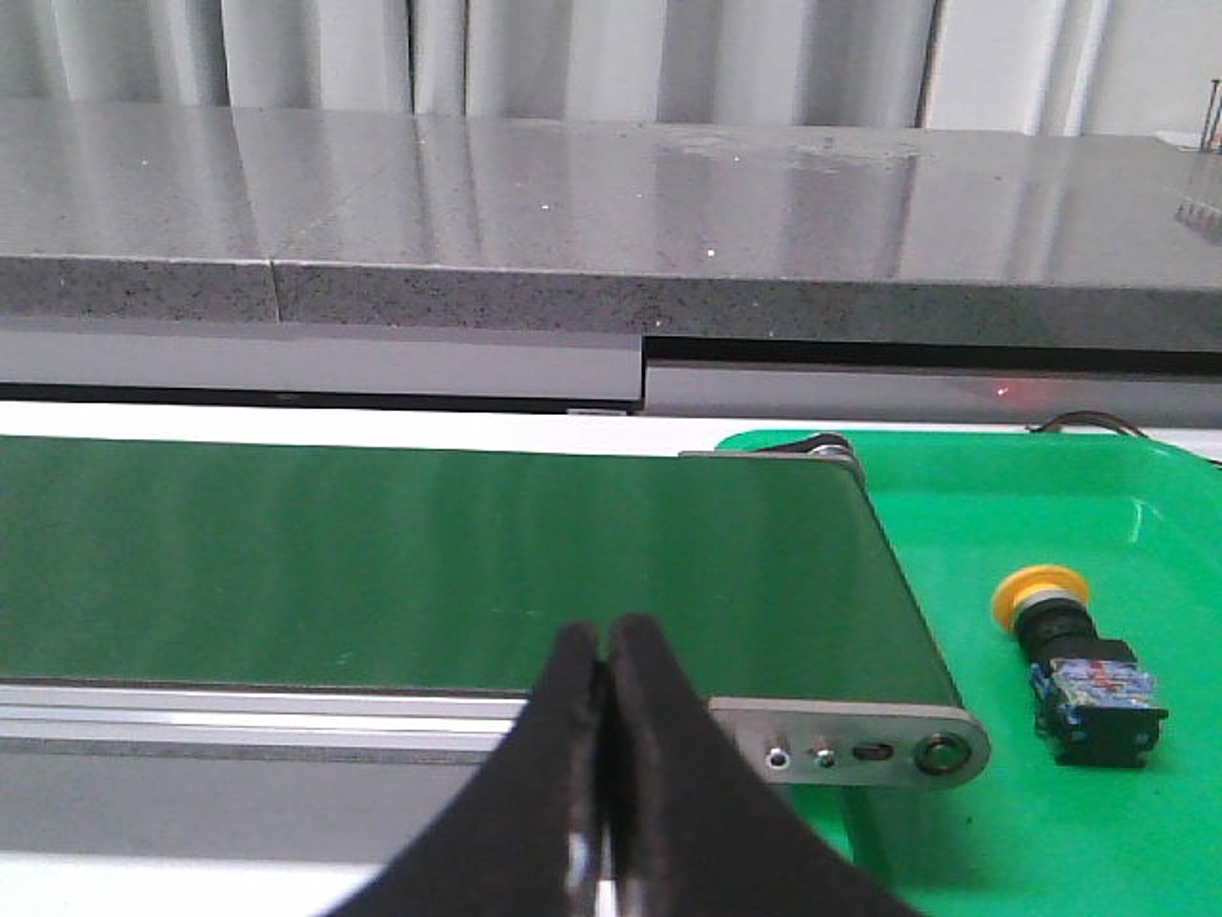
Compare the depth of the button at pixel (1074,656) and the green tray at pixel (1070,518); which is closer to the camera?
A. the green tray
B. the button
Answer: B.
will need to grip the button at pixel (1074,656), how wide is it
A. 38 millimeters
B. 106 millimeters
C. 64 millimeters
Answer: A.
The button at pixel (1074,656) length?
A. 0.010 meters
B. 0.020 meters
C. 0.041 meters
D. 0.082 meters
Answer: D.
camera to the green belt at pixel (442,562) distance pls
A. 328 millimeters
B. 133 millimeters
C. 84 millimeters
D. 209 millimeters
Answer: A.
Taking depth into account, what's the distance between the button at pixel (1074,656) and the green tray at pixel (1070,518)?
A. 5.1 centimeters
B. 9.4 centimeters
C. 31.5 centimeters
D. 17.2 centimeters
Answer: D.
